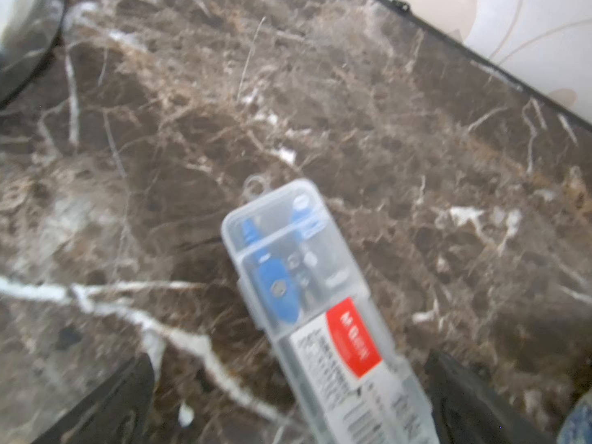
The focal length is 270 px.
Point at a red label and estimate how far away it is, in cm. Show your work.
Position in the image: (350, 335)
Opposite edges: (336, 347), (367, 331)
Size in pixels = sqrt((367 - 336)^2 + (347 - 331)^2) = 35 px
Actual size ≈ 1.3 cm
Depth = focal length * actual size / size in pixels = 270 * 1.3 / 35 = 10.0 cm
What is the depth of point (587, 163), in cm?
16.6
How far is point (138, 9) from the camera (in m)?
0.134
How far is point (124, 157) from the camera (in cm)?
11.7
